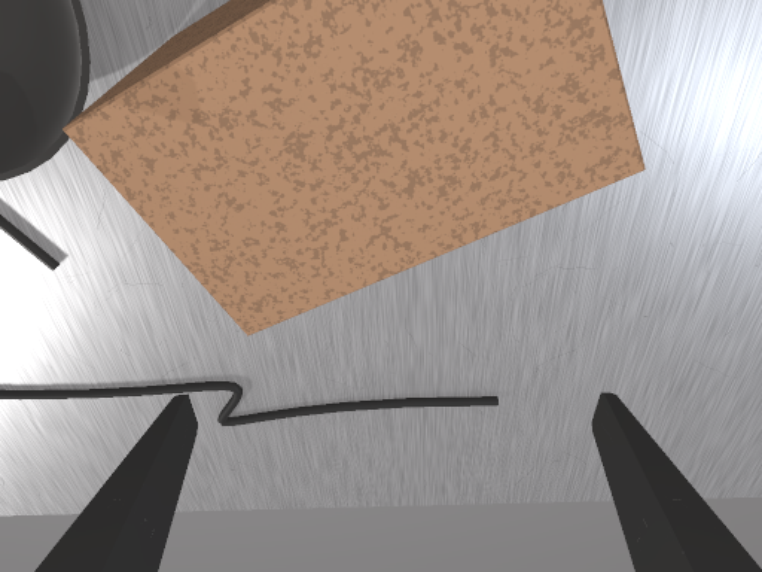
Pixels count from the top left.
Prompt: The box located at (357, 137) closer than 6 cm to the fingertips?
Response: No.

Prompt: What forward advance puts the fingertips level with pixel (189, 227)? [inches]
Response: 2.7 in.

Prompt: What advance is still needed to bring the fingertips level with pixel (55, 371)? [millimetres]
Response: 170 mm.

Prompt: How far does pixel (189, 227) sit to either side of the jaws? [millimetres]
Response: 60 mm left.

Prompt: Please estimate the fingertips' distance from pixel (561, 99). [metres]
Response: 0.090 m.

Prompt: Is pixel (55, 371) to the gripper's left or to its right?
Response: Left.

